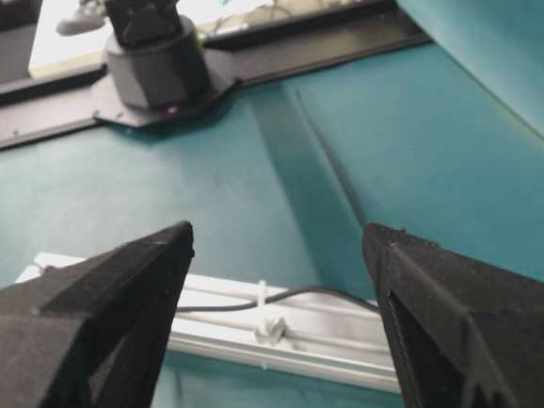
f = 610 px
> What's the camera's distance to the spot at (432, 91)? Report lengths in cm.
74.8
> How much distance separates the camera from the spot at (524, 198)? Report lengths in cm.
58.1
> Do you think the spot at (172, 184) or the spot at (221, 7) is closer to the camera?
spot at (172, 184)
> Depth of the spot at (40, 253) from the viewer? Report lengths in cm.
60.4
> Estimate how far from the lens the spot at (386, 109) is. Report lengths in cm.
73.0
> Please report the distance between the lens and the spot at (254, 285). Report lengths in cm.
51.8
